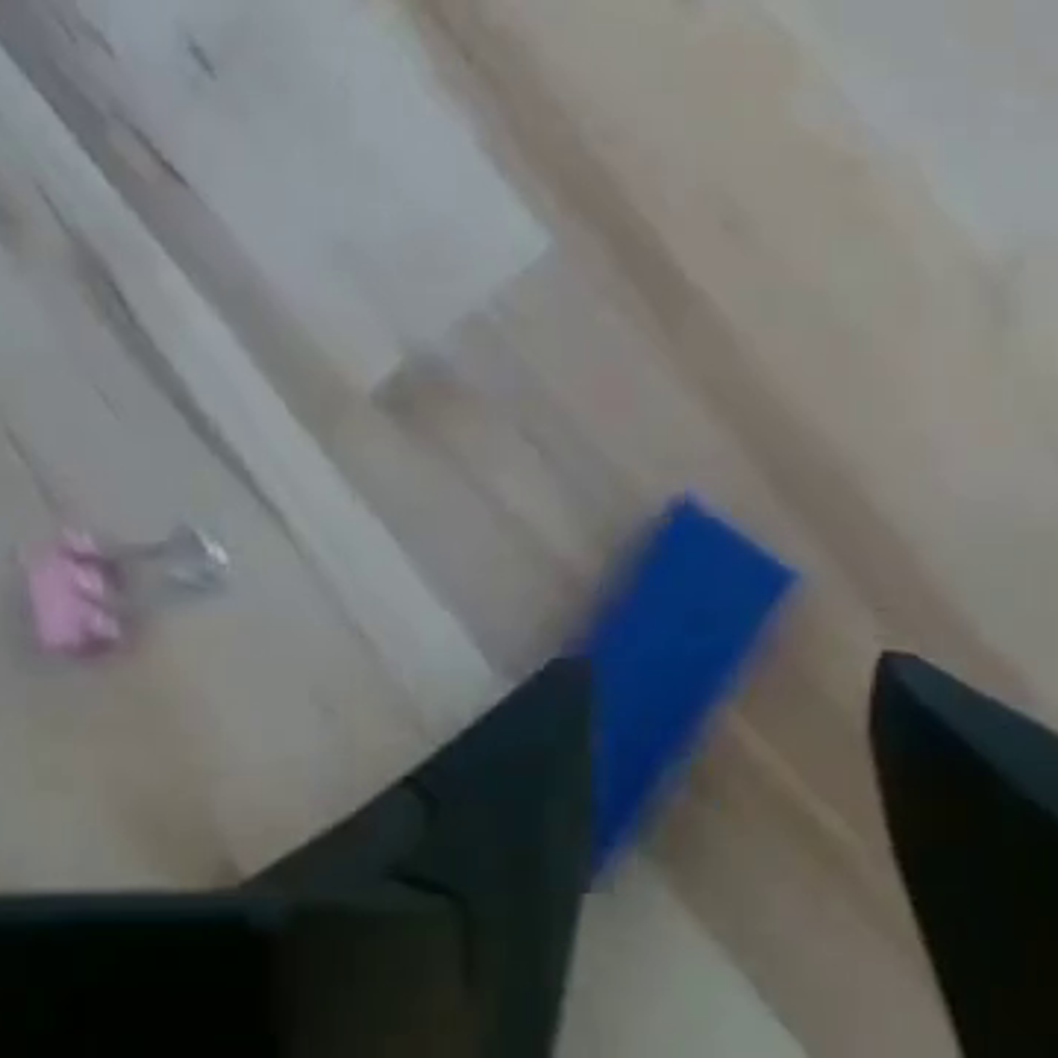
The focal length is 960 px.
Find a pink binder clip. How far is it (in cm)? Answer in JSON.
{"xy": [98, 586], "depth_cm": 13.1}
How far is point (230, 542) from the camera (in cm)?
13.2
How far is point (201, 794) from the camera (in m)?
0.130
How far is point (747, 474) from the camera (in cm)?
13.0
